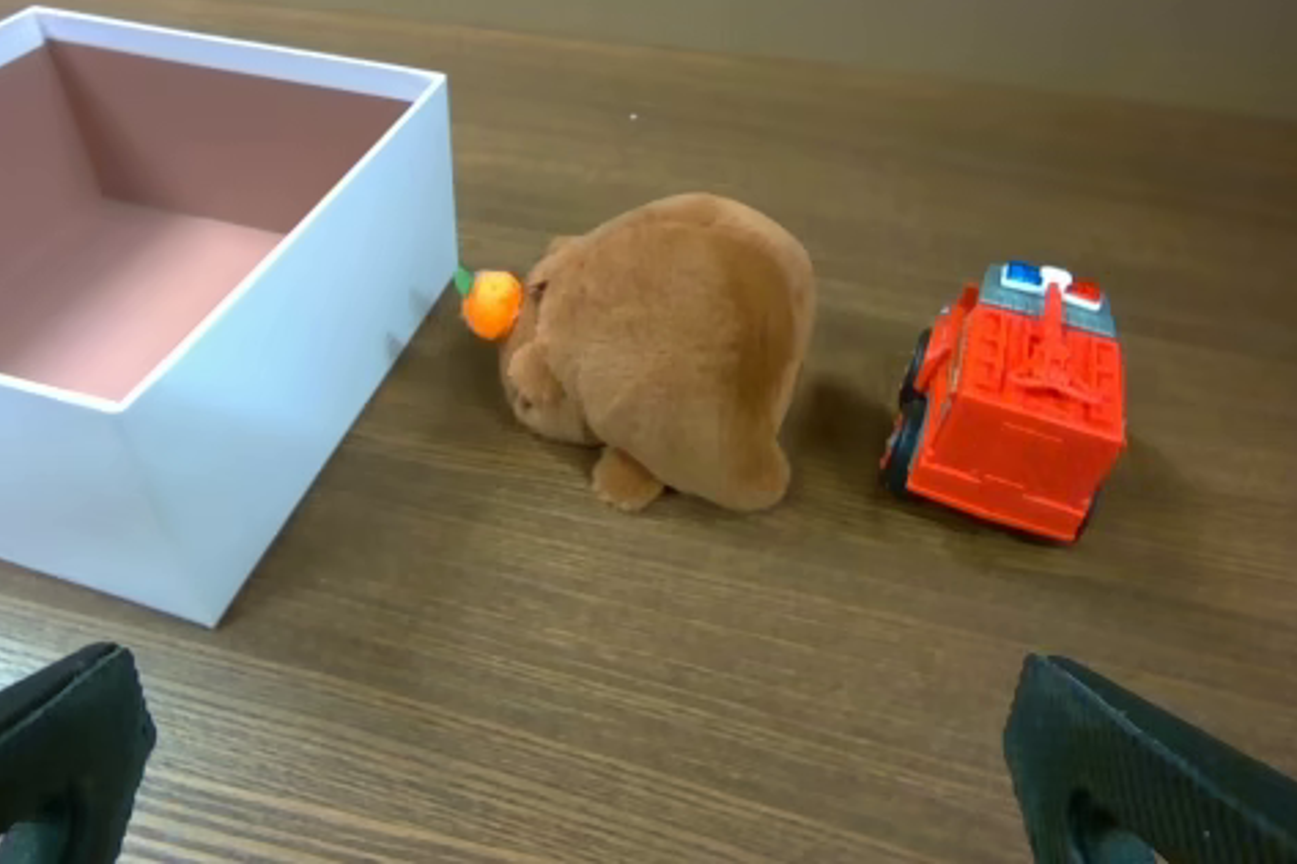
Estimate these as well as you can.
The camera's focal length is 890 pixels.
Work out how far the plush is from the camera's viewpoint. Round it. Tell me briefly.
Answer:
0.27 m, roughly.
How far should the jaws open to grab the plush? Round it. Tell me briefly.
Answer:
0.10 m, roughly.
